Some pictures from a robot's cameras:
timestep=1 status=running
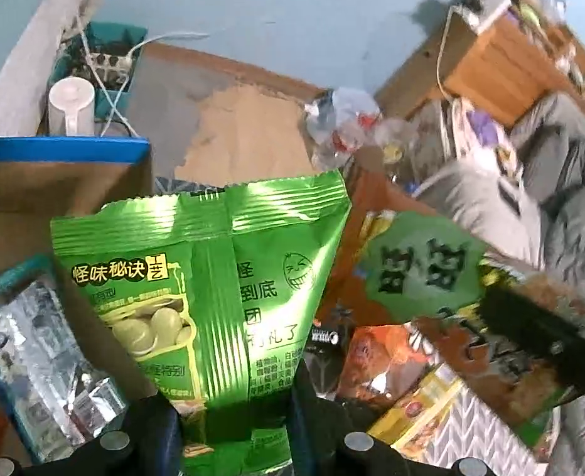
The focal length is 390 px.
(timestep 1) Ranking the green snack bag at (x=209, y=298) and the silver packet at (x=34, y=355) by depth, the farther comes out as the silver packet.
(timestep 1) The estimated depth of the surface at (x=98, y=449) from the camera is 0.070 m.
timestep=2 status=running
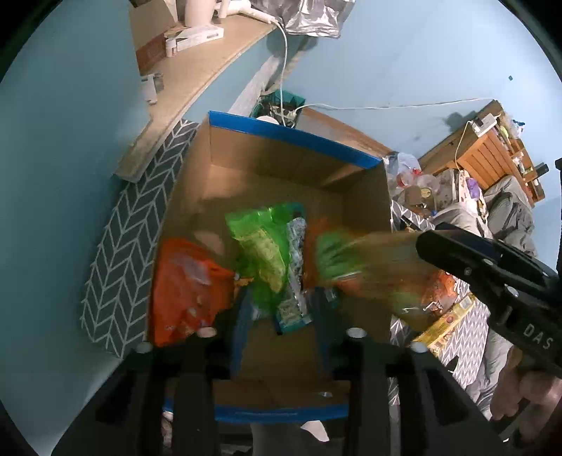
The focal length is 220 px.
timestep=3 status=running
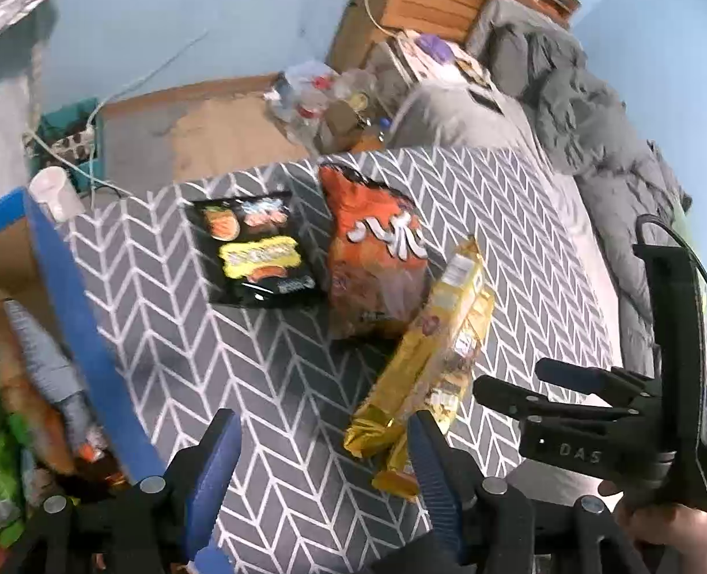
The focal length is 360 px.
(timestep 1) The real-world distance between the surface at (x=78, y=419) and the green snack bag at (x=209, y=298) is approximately 0.210 m.
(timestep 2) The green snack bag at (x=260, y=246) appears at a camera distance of 0.217 m.
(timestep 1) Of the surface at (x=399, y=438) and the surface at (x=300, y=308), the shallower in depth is the surface at (x=300, y=308).
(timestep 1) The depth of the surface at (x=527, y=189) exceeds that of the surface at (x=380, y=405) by 0.918 m.
